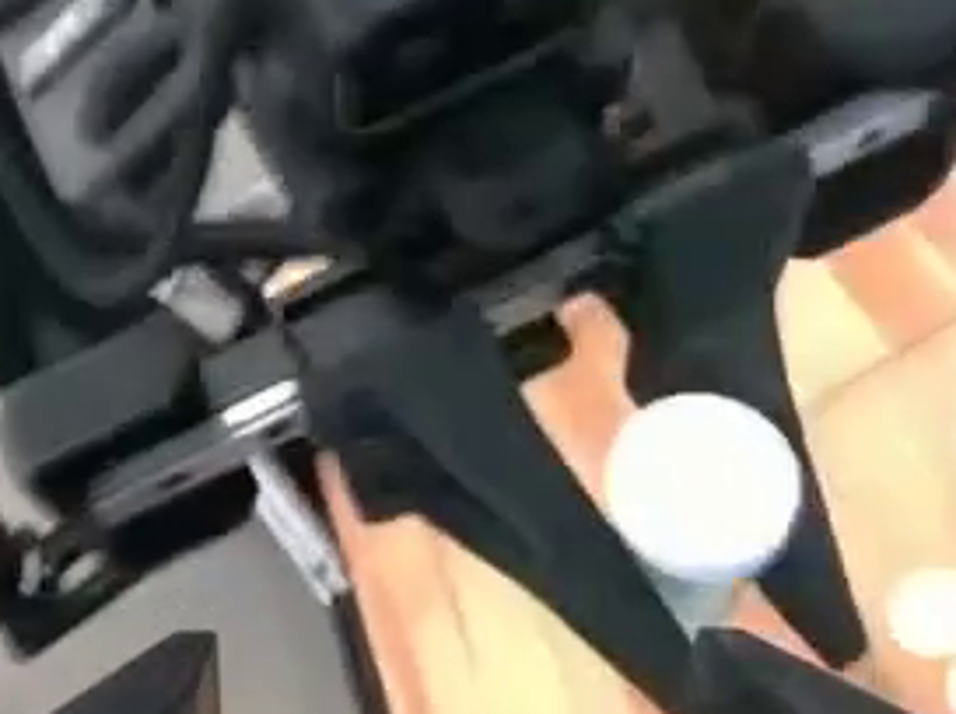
**Question:** What would you say the width of the white cap seen at [702, 491] is in cm?
**Answer:** 2.6 cm.

**Question:** Camera-to-white cap seen at [702, 491] range?
1) 15.7 cm 2) 33.8 cm
**Answer:** 1

